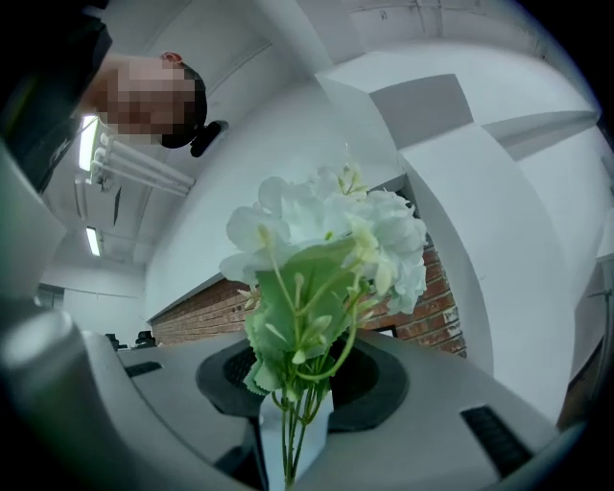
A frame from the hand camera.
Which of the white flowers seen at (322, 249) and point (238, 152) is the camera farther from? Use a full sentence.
As for the white flowers seen at (322, 249) and point (238, 152), the farther away is point (238, 152).

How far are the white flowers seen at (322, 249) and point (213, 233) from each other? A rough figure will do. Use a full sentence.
Measured in 3D, the distance from the white flowers seen at (322, 249) to point (213, 233) is 1103mm.

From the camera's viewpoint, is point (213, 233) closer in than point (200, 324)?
Yes.

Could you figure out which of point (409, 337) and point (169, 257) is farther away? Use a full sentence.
Between point (169, 257) and point (409, 337), the one that lies farther from the camera is point (169, 257).

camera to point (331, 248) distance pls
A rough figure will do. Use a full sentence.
Along the camera's viewing axis, point (331, 248) is 70mm out.

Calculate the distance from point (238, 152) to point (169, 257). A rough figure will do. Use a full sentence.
Between point (238, 152) and point (169, 257), the distance is 1571mm.

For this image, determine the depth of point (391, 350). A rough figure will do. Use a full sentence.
The distance between the lens and point (391, 350) is 62mm.

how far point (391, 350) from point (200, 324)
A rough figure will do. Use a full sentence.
The straight-line distance between point (391, 350) and point (200, 324) is 1594mm.

